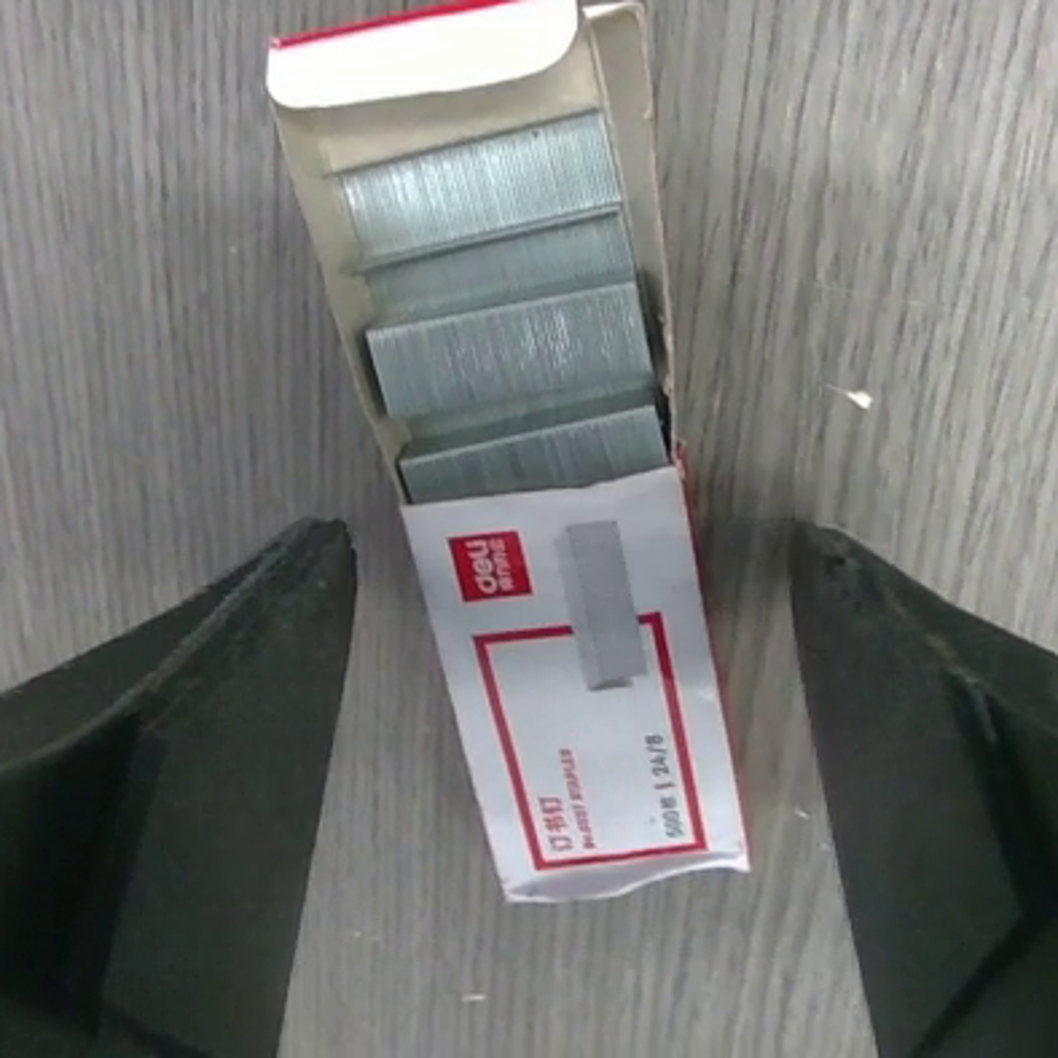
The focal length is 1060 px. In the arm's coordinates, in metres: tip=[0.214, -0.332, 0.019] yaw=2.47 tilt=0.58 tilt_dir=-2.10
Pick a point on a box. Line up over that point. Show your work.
Box: pixel (565, 600)
Where the gripper would land: (569, 548)
Gap right in the picture ≈ 0.000 m
Gap up in the picture ≈ -0.005 m
Picture right, in the arm's axes = (cos(yaw), sin(yaw)) = (cos(2.47), sin(2.47)) = (-0.783, 0.622)
Picture up, in the arm's axes = (-sin(yaw), cos(yaw)) = (-0.622, -0.783)
Move = gap right · picture right + gap up · picture up = 0.000 · (-0.783, 0.622) + (-0.005) · (-0.622, -0.783) = (0.003, 0.004) m
New position = tip + move = (0.214, -0.332) + (0.003, 0.004) = (0.217, -0.328) m
Length of the move = √(0.003² + 0.004²) = 0.005 m
Already lined up (within 0.02 m)? 0.005 < 0.02, so yes
